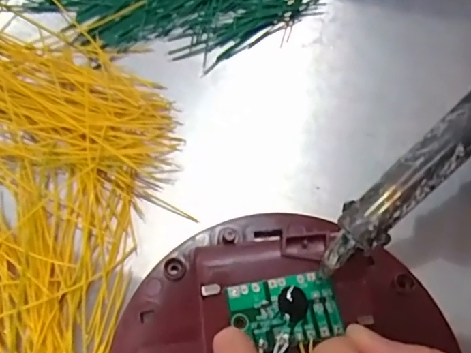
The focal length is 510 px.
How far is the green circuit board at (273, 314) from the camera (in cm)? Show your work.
Endpoints: (230, 323), (336, 302)
Physical size ≈ 3.5 cm
Size in the image = sqrt((336 - 230)^2 + (323 - 302)^2) = 108 px
Depth = focal length * physical size / size in the image = 510 * 3.5 / 108 = 16.5 cm
